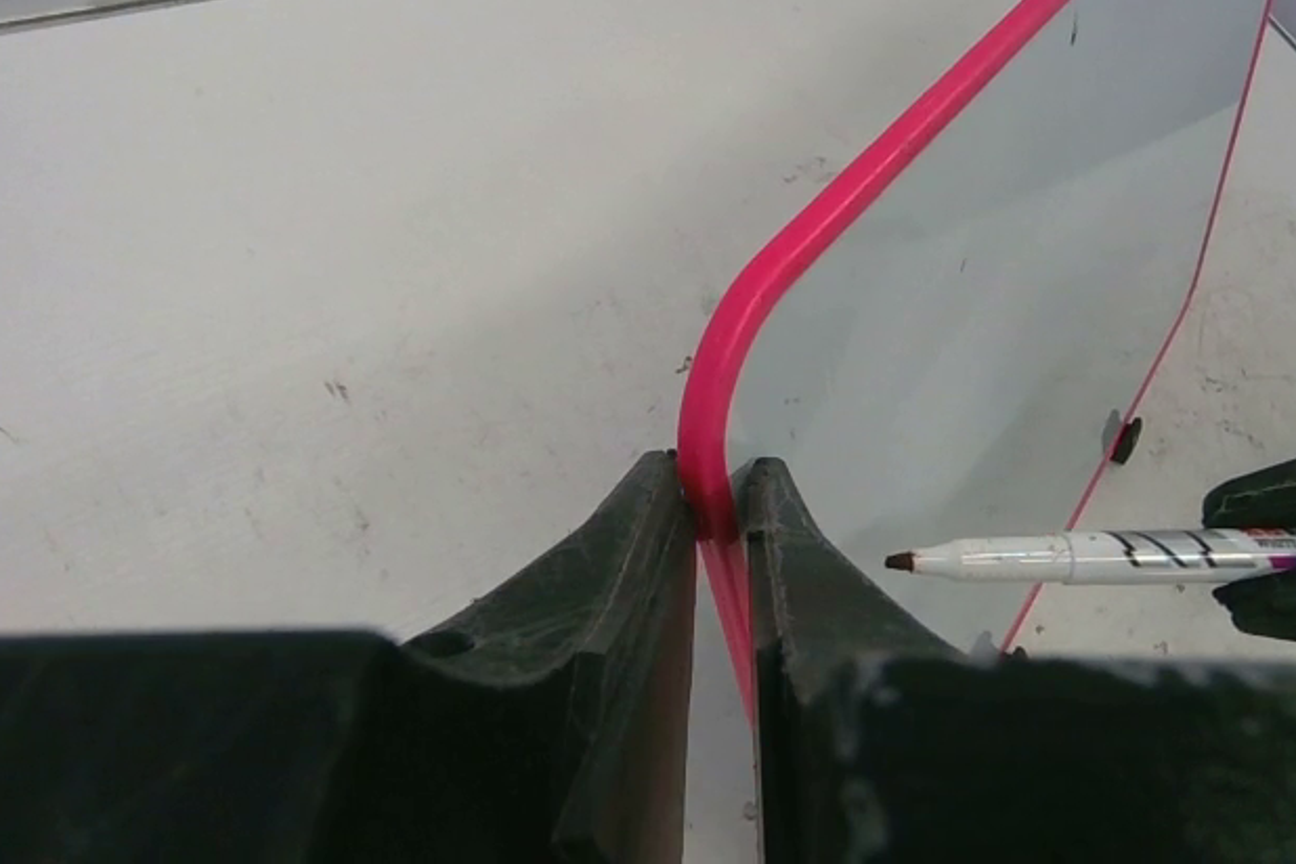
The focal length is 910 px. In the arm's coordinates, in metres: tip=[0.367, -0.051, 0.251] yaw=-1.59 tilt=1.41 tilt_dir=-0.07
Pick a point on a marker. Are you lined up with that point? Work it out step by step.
Marker: at (1188, 554)
Where the gripper would land if lowered vertically: (716, 475)
Error right in the image ≈ 0.088 m
Error up in the image ≈ -0.005 m
Image right, in the arm's axes = (cos(yaw), sin(yaw)) = (cos(-1.59), sin(-1.59)) = (-0.019, -1.000)
Image up, in the arm's axes = (-sin(yaw), cos(yaw)) = (1.000, -0.019)
Move = error right * image right + error up * image up = 0.088 * (-0.019, -1.000) + (-0.005) * (1.000, -0.019) = (-0.007, -0.088) m
Target = tip + move = (0.367, -0.051) + (-0.007, -0.088) = (0.360, -0.139) m
Distance to move = sqrt((-0.007)^2 + (-0.088)^2) = 0.088 m
Lined up (within 0.02 m)? 0.088 >= 0.02, so no
